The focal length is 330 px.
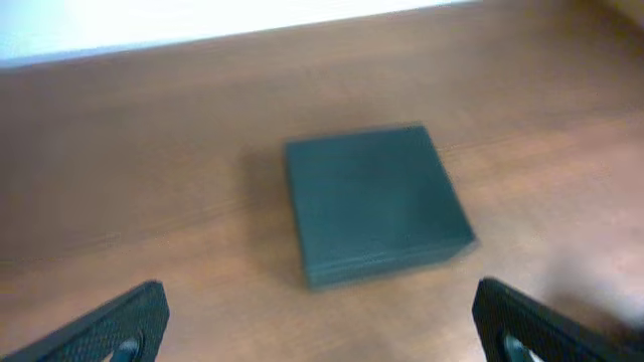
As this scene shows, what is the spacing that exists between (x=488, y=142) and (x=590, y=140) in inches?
7.79

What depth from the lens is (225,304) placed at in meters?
0.40

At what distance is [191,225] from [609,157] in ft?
2.32

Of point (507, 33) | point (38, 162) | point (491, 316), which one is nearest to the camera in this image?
point (491, 316)

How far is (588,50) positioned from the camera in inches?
28.85

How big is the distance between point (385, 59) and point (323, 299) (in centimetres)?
48.9

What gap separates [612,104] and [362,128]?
0.52 meters

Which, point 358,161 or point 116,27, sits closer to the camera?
point 358,161

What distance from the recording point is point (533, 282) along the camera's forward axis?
0.44m

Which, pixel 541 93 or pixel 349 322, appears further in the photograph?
pixel 541 93

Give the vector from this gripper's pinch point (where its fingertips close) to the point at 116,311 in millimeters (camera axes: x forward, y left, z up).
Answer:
(-23, 45, 5)

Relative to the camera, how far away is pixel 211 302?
40.3 centimetres

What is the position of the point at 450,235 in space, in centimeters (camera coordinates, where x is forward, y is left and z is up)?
(38.0, -14.8, -6.3)

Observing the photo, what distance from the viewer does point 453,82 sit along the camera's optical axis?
645mm

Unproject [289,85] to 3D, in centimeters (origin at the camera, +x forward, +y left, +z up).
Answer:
(60.9, 6.3, 17.8)

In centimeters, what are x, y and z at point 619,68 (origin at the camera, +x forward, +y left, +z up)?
(70.5, -64.6, 24.6)

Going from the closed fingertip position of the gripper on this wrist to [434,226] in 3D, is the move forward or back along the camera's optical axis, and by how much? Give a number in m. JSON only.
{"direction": "forward", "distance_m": 0.289}

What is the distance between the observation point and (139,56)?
62.5 cm

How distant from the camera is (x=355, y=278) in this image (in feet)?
1.28

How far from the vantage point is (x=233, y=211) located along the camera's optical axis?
0.47 m

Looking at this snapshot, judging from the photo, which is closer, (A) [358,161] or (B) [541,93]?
(A) [358,161]

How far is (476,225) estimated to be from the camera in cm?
48.2

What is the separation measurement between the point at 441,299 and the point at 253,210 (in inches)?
11.10

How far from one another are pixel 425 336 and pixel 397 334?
0.03 m

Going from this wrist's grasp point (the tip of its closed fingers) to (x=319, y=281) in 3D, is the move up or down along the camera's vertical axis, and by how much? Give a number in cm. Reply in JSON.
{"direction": "down", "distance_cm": 7.8}

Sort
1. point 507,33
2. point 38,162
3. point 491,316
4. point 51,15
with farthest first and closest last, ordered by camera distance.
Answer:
1. point 507,33
2. point 51,15
3. point 38,162
4. point 491,316

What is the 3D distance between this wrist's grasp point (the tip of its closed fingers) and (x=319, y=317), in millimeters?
335
